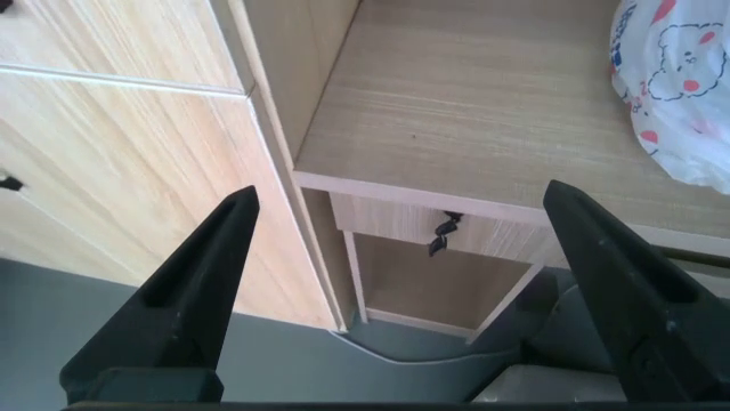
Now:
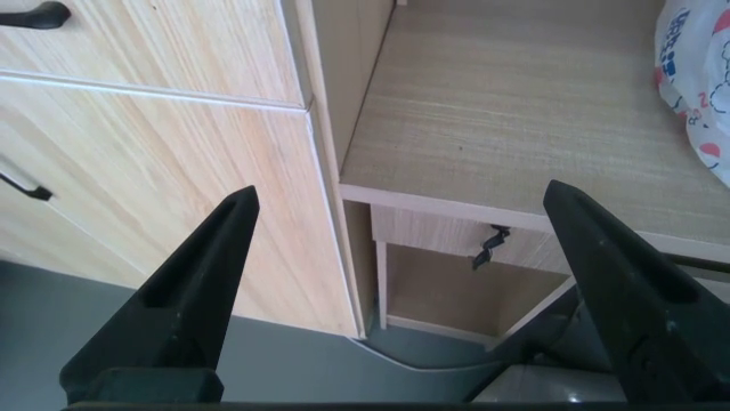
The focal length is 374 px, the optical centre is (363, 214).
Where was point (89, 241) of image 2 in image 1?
[66, 233]
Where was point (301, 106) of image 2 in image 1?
[241, 92]
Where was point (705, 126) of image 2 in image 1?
[645, 113]
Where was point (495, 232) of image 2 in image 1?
[447, 218]
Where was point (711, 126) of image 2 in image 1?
[650, 113]
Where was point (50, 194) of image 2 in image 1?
[21, 184]
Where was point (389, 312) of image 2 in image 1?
[368, 305]
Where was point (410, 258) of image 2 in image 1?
[385, 251]
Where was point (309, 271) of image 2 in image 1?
[279, 261]
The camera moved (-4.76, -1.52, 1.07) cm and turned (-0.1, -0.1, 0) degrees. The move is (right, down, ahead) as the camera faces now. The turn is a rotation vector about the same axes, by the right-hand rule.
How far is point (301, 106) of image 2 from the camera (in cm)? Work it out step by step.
Same point in image 1: (241, 92)
Lens distortion: small
With the camera's turn undone = (241, 92) rotated by (0.1, 0.1, 0) degrees = (242, 91)
Disparity in x = 242 - 301 = -59 px
Pixels from centre = 242 - 363 = -121 px
Depth = (focal length · move right - pixels from centre · move ahead) / disparity = (374 · (-4.76) - (-121) · 1.07) / (-59) = (-1780.24 - (-129.47)) / (-59) = -1650.77 / (-59) = 28.0 cm
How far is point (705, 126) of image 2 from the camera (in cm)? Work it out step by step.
Same point in image 1: (645, 113)
Lens distortion: small
With the camera's turn undone = (645, 113) rotated by (0.1, 0.1, 0) degrees = (646, 112)
Disparity in x = 646 - 705 = -59 px
Pixels from centre = 646 - 363 = 283 px
Depth = (focal length · move right - pixels from centre · move ahead) / disparity = (374 · (-4.76) - 283 · 1.07) / (-59) = (-1780.24 - 302.81) / (-59) = -2083.05 / (-59) = 35.3 cm
